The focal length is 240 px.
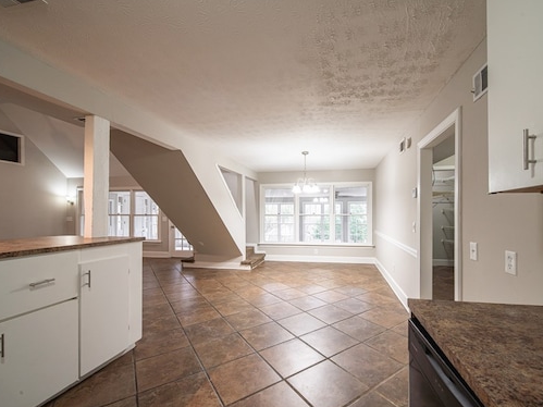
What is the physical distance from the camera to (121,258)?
2148 mm

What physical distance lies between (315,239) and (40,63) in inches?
214

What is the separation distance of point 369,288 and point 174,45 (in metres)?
3.86

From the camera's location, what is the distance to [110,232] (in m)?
8.18

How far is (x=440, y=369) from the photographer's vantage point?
65 cm

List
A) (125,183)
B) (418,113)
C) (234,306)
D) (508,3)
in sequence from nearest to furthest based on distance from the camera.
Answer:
(508,3)
(418,113)
(234,306)
(125,183)

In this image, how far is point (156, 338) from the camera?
8.07 feet

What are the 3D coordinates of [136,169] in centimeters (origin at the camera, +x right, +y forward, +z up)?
(-201, 401, 50)

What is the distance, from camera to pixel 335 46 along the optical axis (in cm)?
167

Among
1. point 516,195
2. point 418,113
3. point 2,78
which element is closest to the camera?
point 516,195

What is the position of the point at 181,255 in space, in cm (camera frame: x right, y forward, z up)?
(-247, 716, -149)

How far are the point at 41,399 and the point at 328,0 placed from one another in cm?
284

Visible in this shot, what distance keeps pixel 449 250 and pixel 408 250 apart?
10.9ft

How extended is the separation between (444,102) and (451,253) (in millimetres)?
4549

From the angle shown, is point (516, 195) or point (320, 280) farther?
point (320, 280)

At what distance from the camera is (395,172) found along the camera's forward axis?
3.73 meters

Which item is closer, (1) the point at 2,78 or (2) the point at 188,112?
(1) the point at 2,78

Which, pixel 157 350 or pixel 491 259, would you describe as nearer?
pixel 491 259

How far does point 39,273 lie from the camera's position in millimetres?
1629

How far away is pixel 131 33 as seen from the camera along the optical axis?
1730 millimetres

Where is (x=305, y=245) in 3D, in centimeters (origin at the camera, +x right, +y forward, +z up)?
(93, 619, -111)

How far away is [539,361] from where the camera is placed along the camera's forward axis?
530 mm

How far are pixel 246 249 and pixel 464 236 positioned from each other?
4667mm
